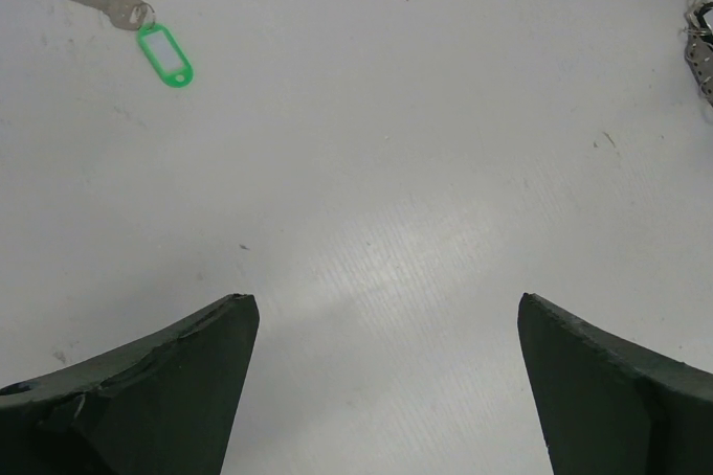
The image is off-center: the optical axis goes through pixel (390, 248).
What move, in centimeters along the camera axes (x right, y down, z forward), would bring the gripper's fingertips exactly to the green tag?
-16.5, -16.6, 17.1
Taking the point where the gripper's fingers meet when closed as the origin, give the x, y, z location of the silver key in centimeters along the camera axes, x right, y down, z forward.
-18.5, -18.0, 16.9
